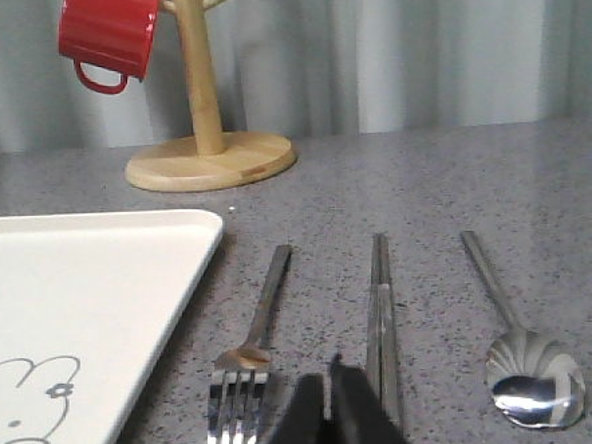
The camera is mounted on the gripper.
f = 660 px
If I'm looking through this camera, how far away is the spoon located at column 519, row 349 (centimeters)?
Roughly 28.4 centimeters from the viewpoint.
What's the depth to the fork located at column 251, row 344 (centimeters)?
That's 30.8 centimeters.
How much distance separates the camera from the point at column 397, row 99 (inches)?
Roughly 25.4 inches.
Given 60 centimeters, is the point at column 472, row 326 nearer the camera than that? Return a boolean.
true
